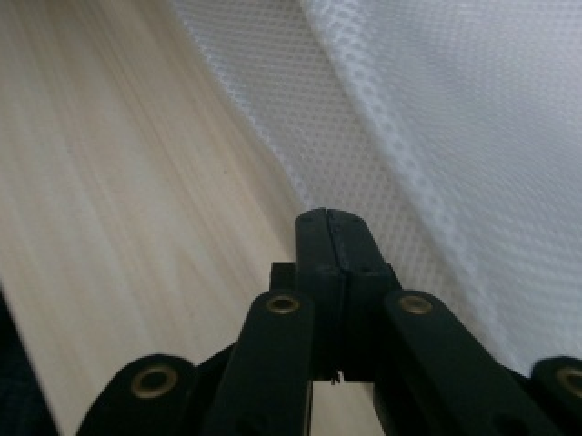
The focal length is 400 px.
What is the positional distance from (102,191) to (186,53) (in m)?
0.072

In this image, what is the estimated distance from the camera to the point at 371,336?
6.6cm

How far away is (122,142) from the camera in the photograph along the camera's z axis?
168 mm

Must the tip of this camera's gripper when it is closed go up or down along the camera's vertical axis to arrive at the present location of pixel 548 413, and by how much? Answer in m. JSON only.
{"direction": "down", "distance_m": 0.017}

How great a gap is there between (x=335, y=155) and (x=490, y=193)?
64 millimetres

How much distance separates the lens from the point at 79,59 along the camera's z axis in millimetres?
177

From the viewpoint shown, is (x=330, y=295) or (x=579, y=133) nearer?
(x=330, y=295)

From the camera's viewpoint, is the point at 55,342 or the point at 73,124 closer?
the point at 55,342

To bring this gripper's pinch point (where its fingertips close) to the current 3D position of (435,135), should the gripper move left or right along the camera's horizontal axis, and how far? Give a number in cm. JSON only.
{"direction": "right", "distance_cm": 5.1}

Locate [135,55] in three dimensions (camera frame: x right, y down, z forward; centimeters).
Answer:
(-7.0, -7.3, 17.7)

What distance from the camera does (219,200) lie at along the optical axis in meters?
0.161

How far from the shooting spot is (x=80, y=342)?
0.490 feet

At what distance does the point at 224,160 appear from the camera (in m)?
0.165

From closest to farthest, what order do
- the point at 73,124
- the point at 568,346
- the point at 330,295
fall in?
the point at 330,295 → the point at 568,346 → the point at 73,124

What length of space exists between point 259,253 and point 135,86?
93 mm

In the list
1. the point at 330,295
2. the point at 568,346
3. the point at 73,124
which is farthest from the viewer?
the point at 73,124

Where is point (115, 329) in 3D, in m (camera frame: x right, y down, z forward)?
(-0.067, 0.043, 0.150)

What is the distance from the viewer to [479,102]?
0.553 feet

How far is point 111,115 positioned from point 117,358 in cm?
10.1

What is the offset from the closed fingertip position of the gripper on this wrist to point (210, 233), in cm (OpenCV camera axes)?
(-4.1, 0.0, 4.6)

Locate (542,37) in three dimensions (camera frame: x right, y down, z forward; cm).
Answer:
(11.3, -8.1, 17.5)

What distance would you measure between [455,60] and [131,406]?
0.182 meters

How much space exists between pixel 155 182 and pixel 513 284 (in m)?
0.147

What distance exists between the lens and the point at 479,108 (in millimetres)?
168

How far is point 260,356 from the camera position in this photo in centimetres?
4.8

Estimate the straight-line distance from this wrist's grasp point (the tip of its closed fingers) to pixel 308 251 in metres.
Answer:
0.038
